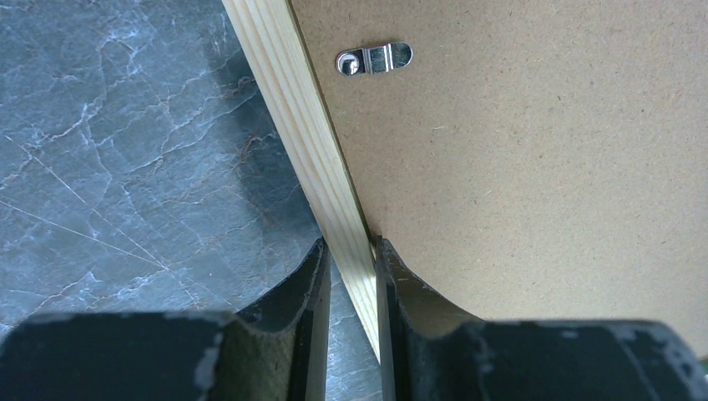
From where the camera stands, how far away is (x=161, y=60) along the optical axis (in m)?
0.111

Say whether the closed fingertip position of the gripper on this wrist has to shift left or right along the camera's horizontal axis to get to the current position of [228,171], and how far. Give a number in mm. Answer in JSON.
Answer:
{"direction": "left", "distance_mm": 47}

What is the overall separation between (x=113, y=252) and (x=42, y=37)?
79 millimetres

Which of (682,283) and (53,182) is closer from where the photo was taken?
(53,182)

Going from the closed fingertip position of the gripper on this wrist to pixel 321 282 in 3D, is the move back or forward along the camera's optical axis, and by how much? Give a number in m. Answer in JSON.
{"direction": "back", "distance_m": 0.045}

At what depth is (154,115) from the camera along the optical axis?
119mm

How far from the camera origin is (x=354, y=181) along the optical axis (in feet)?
0.477

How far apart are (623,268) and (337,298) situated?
0.167 m

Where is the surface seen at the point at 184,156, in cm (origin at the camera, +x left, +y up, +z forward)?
(6.2, 1.6, 12.8)

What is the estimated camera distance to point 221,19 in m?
0.109

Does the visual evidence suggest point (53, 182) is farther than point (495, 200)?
No

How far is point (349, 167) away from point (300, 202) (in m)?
0.025

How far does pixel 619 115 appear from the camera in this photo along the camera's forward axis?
0.504ft

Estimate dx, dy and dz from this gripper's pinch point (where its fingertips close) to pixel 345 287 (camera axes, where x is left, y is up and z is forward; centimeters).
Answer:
(0.5, -2.4, 2.8)

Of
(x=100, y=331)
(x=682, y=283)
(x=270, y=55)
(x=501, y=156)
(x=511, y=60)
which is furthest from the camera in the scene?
(x=682, y=283)

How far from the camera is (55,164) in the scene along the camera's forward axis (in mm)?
121

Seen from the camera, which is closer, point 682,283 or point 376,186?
point 376,186

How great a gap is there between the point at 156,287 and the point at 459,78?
151 mm

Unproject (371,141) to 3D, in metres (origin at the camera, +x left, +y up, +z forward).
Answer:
(-0.004, 0.023, 0.138)

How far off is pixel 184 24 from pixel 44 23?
1.45 inches

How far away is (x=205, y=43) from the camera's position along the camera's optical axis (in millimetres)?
111

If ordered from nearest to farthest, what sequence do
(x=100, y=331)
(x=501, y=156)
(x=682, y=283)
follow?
(x=100, y=331)
(x=501, y=156)
(x=682, y=283)

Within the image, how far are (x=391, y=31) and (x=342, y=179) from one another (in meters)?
0.053

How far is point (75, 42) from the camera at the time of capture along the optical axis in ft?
0.344

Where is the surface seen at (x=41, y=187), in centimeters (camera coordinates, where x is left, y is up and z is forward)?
(11.1, 0.5, 12.4)

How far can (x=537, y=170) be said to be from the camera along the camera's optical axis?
160 millimetres

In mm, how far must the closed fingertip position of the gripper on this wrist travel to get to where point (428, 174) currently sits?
43
